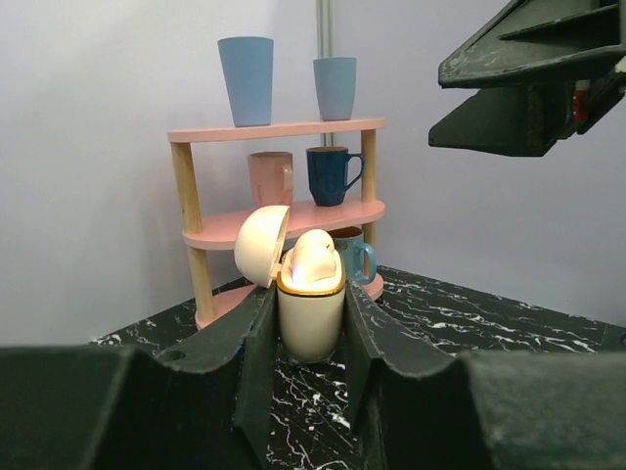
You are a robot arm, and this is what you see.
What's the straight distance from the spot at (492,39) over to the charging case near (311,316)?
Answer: 177 mm
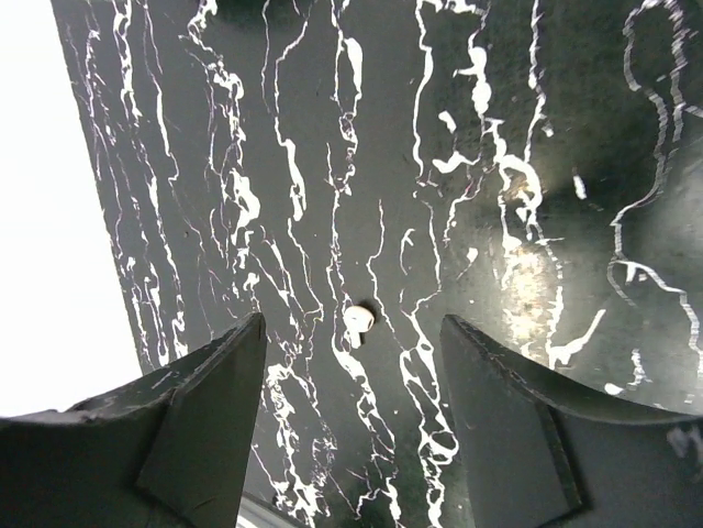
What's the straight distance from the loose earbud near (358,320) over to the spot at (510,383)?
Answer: 186 mm
